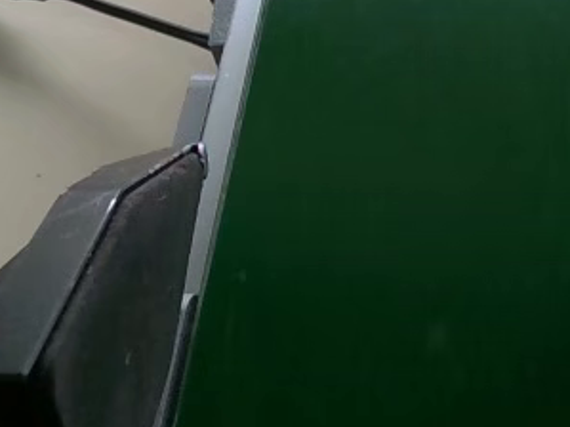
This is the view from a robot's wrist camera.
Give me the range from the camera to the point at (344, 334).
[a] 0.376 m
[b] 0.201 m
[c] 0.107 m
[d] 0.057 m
[c]
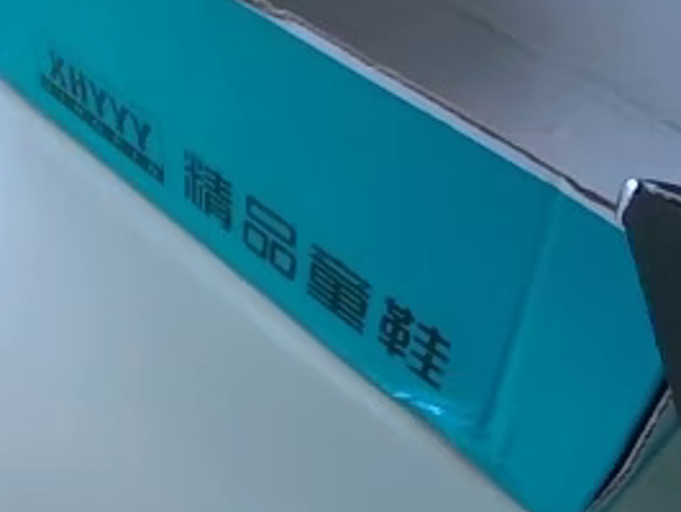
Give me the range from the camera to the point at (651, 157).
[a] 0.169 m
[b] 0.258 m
[b]
